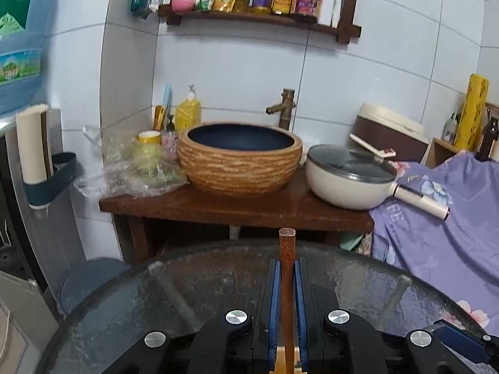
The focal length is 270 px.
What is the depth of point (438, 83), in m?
1.017
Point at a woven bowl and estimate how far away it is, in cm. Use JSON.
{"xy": [225, 157], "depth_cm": 63.6}
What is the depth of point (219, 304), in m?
0.406
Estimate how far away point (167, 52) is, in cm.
84.4
